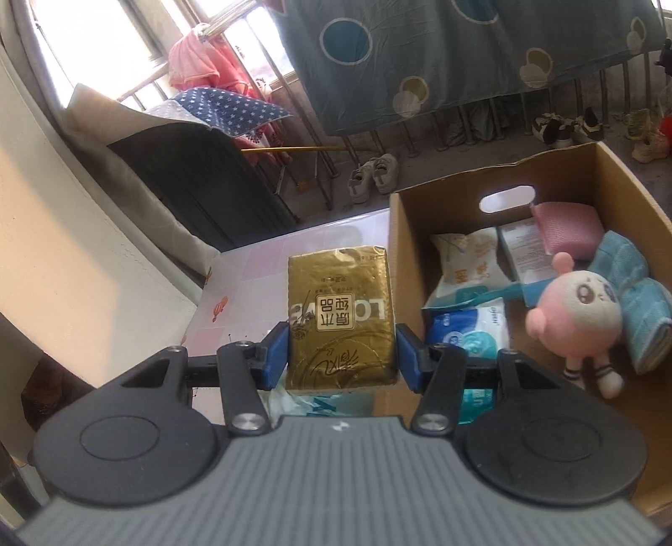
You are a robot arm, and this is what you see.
The distance between the lens and the tied white plastic bag at x=474, y=277 is 368 mm.
The distance between the lens and the cardboard box is 311 mm.
The distance between the lens and the gold tissue packet is 120 mm.
